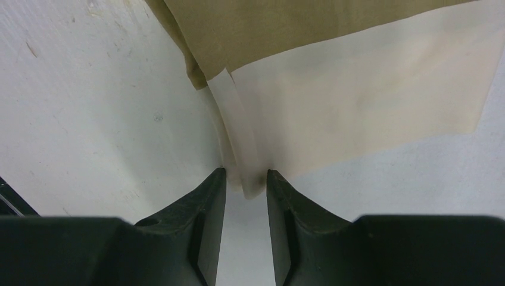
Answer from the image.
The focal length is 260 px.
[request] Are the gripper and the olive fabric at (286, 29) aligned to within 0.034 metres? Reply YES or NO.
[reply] NO.
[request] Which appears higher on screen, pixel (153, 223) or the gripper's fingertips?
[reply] The gripper's fingertips.
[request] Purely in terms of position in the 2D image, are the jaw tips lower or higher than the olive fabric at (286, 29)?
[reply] Lower.
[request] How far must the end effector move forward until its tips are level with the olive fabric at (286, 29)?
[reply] About 2.6 centimetres.
